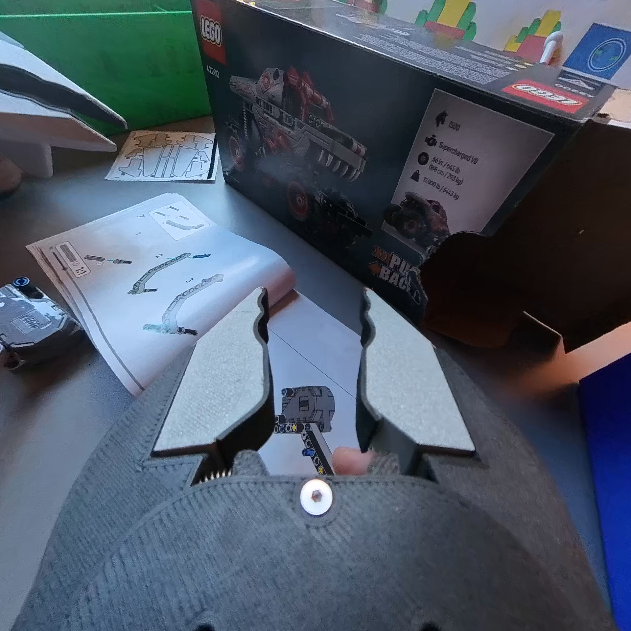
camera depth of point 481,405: 2.9 inches.
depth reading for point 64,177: 10.9 inches.
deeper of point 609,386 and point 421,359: Point 609,386.
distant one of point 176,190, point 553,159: Point 176,190.
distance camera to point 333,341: 7.7 inches.
